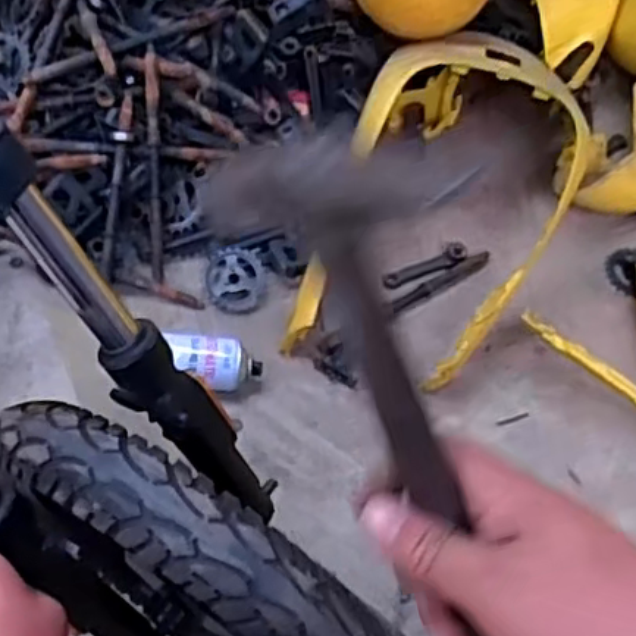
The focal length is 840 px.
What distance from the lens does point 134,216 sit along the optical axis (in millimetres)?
1181

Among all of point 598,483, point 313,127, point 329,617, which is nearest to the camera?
point 329,617

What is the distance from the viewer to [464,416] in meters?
1.129

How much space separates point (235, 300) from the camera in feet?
3.843

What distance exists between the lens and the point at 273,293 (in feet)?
3.871

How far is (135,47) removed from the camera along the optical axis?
120.3 cm

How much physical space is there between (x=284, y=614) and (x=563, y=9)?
1226mm

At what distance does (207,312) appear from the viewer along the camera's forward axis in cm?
116.1

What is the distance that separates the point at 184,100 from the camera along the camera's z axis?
46.40 inches

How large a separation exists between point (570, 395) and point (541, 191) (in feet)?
1.194

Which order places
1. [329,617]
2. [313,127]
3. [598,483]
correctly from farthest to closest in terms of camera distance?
1. [313,127]
2. [598,483]
3. [329,617]

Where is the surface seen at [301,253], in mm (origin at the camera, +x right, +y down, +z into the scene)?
(-26, -85, 1220)

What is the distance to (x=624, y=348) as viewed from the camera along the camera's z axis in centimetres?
123.2

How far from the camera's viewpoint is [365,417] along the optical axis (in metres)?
1.109

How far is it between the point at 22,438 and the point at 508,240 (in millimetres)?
924

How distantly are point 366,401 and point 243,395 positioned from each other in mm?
163

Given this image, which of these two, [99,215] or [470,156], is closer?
[99,215]

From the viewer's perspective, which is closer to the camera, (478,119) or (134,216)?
(134,216)

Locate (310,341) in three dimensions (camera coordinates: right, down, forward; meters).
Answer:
(-0.012, 0.035, 1.134)

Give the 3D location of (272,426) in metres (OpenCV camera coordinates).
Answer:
(-0.061, 0.145, 1.099)

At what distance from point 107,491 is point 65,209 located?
2.560ft

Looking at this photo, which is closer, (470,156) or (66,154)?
(66,154)

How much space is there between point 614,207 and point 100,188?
0.781 meters
